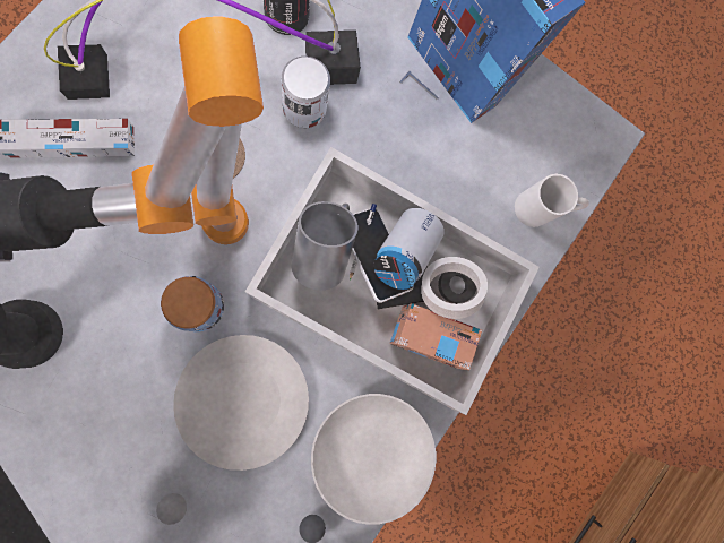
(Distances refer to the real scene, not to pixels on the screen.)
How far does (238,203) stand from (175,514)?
470 millimetres

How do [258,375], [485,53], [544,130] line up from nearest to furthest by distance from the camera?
[485,53] → [258,375] → [544,130]

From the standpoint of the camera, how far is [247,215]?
0.877m

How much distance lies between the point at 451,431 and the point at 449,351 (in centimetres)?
75.0

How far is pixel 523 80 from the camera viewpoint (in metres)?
0.999

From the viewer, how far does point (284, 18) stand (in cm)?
90.0

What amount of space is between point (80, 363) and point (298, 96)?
1.718 ft

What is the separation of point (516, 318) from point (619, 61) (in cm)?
119.8

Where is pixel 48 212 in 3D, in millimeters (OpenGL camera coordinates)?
(-334, 63, -589)

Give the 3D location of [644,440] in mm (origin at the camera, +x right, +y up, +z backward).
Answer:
(805, -482, -1578)

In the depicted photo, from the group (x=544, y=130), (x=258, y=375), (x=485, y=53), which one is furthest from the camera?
(x=544, y=130)

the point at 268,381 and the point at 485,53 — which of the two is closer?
the point at 485,53

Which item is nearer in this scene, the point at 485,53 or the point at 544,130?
the point at 485,53

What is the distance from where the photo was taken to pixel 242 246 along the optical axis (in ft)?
2.951

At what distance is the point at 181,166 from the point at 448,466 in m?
1.250

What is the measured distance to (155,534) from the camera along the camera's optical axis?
829mm

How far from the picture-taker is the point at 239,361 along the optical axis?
87.1 cm

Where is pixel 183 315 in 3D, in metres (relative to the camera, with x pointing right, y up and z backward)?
(-0.251, -0.061, -0.779)

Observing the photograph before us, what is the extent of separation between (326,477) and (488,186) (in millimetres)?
553

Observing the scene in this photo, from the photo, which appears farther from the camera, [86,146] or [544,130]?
[544,130]

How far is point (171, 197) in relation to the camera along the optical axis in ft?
1.752

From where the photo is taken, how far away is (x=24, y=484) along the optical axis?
0.816m

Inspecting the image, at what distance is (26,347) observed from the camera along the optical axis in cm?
79.2
